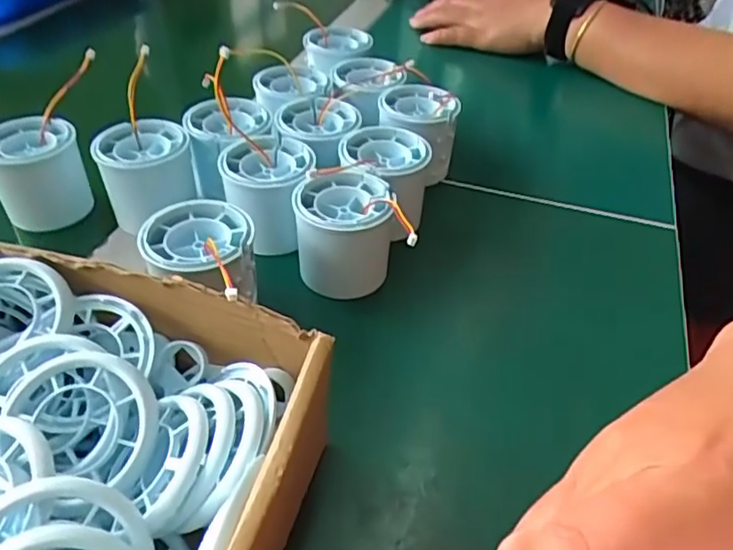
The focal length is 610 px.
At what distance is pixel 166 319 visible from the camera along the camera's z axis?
0.263 metres

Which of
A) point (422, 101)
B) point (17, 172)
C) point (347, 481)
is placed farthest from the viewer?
point (422, 101)

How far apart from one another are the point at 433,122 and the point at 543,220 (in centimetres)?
10.2

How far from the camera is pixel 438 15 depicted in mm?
640

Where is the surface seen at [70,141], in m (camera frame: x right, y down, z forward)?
(-0.180, -0.081, 0.371)

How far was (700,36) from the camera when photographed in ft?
1.830

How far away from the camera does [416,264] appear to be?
1.400 ft

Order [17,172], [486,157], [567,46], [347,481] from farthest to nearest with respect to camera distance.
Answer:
[486,157] > [567,46] > [17,172] > [347,481]

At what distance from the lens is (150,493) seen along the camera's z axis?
0.208 metres

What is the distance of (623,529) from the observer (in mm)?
142

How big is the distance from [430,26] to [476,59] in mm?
73

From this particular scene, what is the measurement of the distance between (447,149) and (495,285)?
4.01 inches

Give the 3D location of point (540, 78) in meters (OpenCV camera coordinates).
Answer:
(0.172, -0.194, 0.604)

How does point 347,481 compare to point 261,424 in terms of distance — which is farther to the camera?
point 347,481

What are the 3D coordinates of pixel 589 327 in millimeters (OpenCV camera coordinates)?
(158, 37, 432)

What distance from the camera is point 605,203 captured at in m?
0.706

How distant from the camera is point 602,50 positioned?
55.8 centimetres

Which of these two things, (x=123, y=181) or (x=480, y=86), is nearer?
(x=123, y=181)

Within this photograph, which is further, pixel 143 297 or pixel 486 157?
pixel 486 157

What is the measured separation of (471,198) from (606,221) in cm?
9.2

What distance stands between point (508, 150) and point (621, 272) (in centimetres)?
29.3

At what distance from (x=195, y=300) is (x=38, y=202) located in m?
0.189

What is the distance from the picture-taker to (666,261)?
16.03 inches
